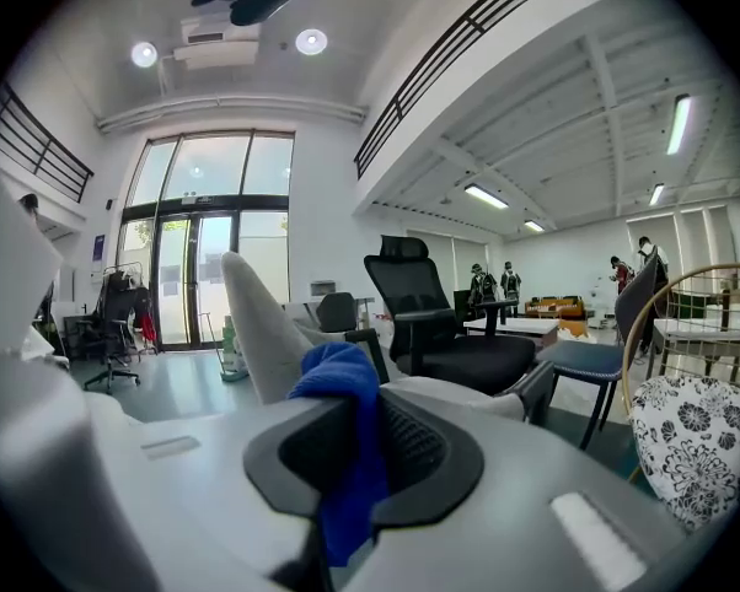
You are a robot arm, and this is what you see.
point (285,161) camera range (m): 2.97
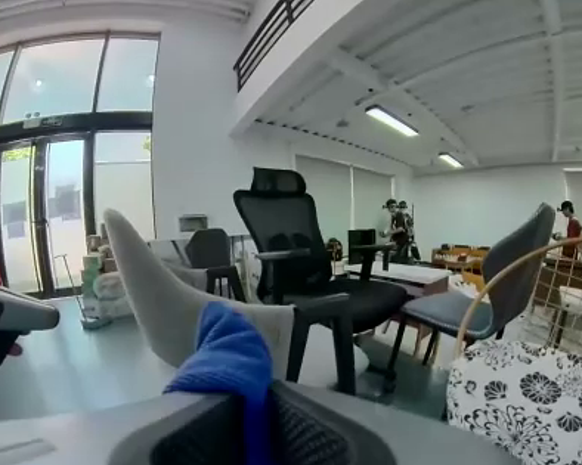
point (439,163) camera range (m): 5.14
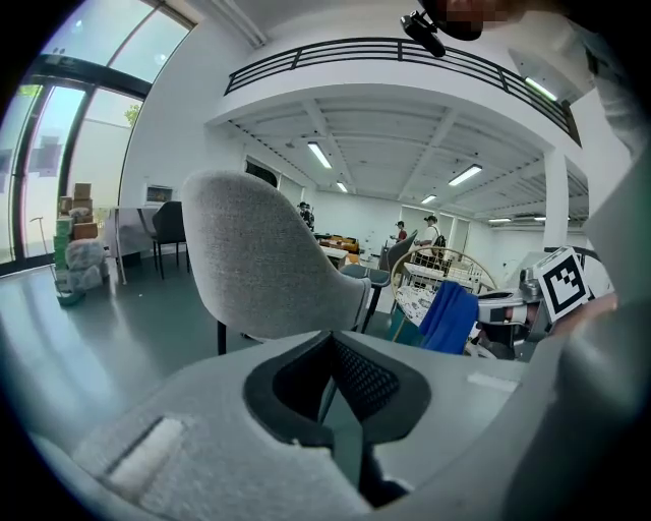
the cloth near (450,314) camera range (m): 0.19
